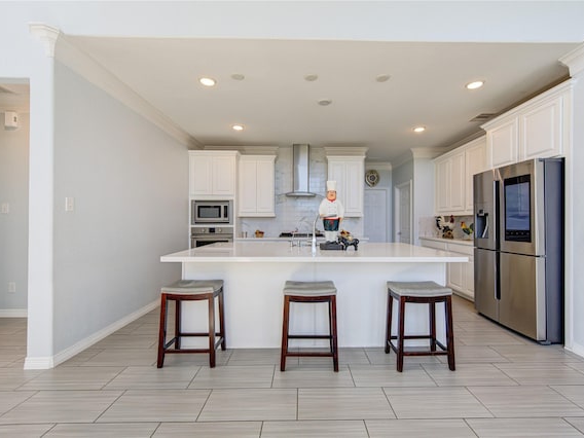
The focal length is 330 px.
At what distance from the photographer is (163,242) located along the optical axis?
4.55 m

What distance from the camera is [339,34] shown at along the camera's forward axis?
247 cm

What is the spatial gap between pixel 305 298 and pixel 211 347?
798mm

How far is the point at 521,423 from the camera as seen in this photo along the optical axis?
5.71 feet

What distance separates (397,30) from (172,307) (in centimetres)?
383

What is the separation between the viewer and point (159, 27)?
2482 millimetres

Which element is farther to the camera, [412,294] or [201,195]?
[201,195]

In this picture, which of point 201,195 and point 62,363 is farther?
point 201,195

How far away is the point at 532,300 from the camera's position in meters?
2.85

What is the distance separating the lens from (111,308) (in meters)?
3.31

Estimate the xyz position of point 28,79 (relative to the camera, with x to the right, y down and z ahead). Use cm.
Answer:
(-201, -106, 256)

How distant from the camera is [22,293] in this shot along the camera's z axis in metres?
3.89

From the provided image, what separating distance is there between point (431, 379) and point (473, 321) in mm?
1692

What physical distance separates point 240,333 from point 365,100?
9.10ft

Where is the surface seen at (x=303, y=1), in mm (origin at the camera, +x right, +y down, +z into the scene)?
(92, -1638, 2457)

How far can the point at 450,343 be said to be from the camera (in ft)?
7.71

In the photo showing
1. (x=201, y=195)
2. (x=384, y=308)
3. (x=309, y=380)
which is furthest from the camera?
(x=201, y=195)

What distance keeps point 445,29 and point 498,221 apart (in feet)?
6.48

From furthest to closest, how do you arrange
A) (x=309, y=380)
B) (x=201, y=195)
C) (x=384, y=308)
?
(x=201, y=195) → (x=384, y=308) → (x=309, y=380)

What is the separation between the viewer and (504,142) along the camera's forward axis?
3436 millimetres

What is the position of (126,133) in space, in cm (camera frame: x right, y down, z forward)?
(-179, -93, 361)

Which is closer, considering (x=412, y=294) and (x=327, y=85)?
(x=412, y=294)

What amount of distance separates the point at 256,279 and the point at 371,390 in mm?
1272
